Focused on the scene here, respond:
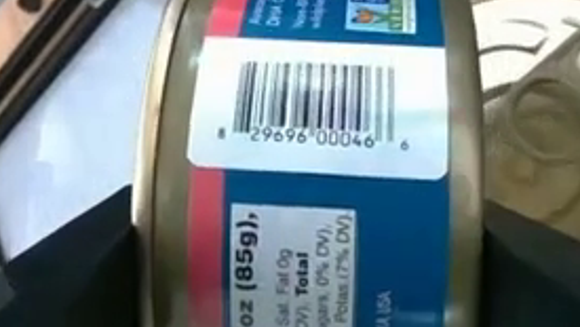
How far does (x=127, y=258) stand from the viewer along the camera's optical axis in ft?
0.284

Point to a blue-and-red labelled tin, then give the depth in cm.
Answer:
(315, 184), 8.6 cm

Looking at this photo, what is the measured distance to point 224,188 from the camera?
0.283ft

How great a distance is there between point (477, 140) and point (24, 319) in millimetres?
58

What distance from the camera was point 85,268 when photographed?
0.246 ft

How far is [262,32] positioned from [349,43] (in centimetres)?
1.2

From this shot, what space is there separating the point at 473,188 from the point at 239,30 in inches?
1.46

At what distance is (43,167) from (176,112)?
29.08 inches

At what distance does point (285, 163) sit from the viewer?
0.086m

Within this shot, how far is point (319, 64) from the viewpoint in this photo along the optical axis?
9.1 centimetres

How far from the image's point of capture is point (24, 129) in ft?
2.647

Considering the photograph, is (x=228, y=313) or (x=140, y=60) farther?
(x=140, y=60)

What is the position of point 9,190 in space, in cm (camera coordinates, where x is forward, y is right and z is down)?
(80.9, -34.0, 3.3)

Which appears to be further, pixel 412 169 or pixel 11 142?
pixel 11 142

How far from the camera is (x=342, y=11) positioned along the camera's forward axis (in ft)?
0.316

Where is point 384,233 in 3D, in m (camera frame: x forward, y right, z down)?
(0.087, 0.012, 0.008)

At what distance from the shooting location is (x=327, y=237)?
8.7 cm
